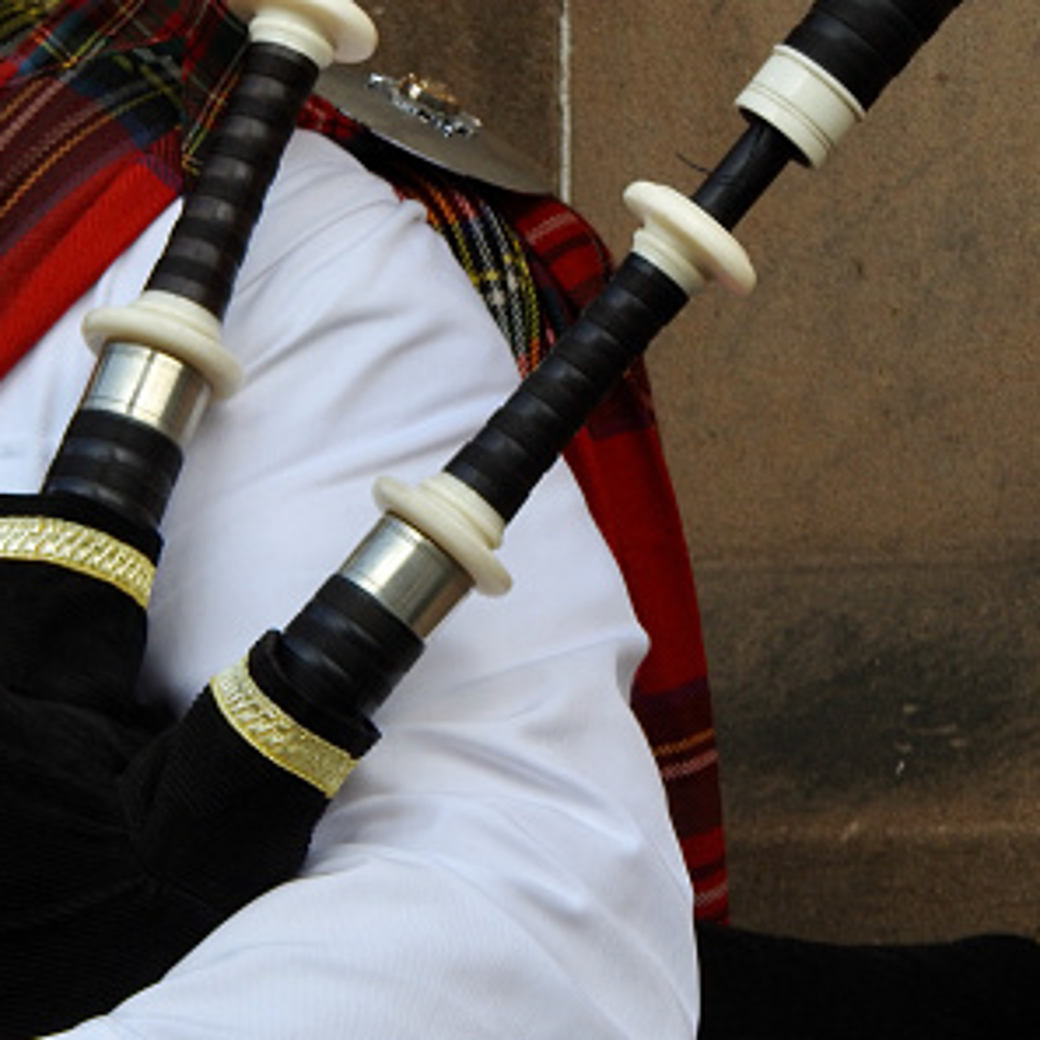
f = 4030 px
Please tell me the depth of the silver ferrule at x=148, y=390 as seen from the camera. No need to be exact. Use a full sentence.
=> The camera is separated from the silver ferrule at x=148, y=390 by 5 feet.
